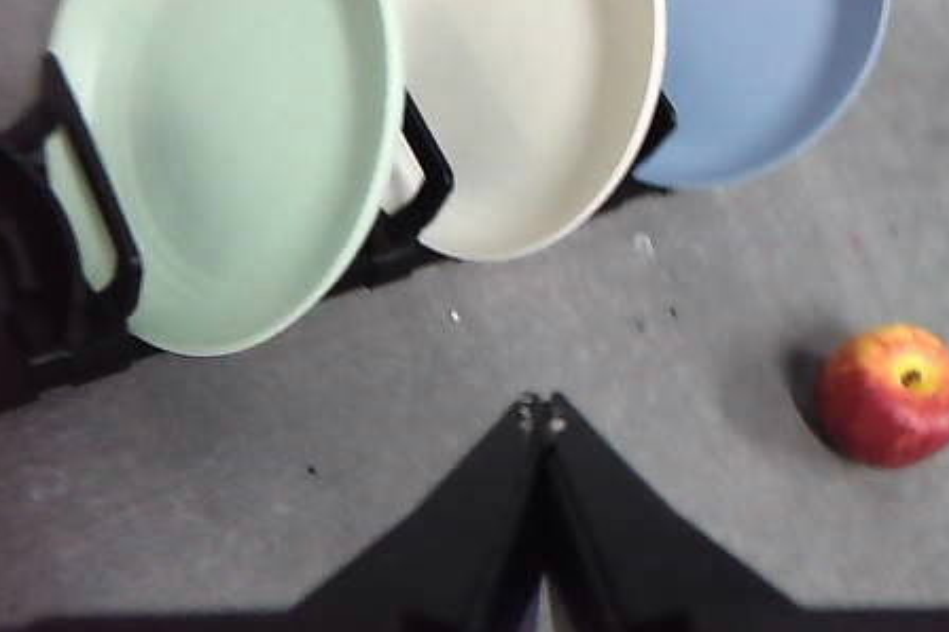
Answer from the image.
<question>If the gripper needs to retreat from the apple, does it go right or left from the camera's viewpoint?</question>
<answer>left</answer>
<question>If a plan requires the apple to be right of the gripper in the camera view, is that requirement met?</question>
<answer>yes</answer>
